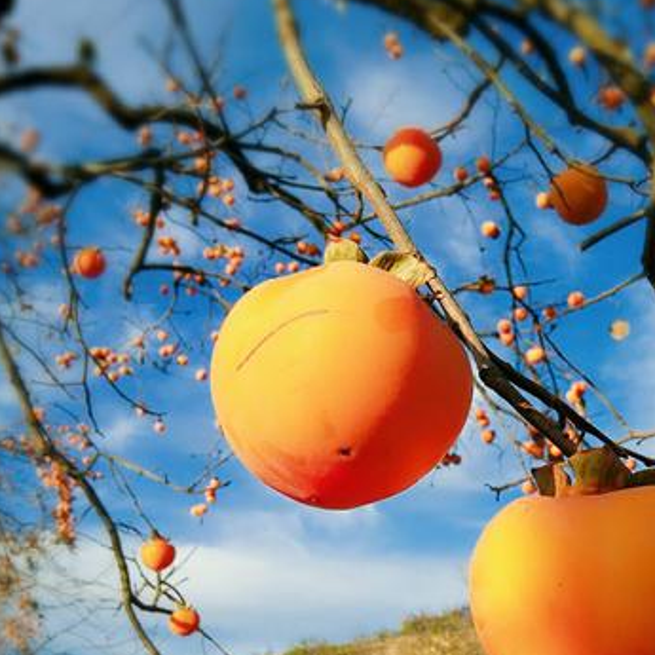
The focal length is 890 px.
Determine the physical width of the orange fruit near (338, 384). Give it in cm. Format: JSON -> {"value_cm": 6.8}
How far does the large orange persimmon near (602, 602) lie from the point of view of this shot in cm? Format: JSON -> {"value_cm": 20.7}
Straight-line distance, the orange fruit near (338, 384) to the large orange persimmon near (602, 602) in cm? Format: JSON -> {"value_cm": 8.3}
